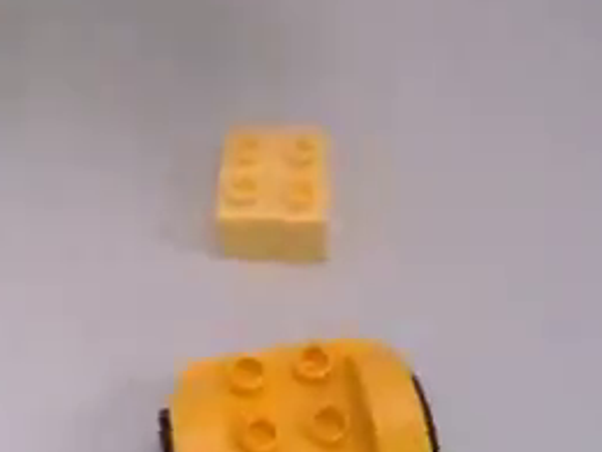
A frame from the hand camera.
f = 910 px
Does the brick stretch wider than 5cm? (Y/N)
N

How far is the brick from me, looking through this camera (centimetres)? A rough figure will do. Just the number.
26

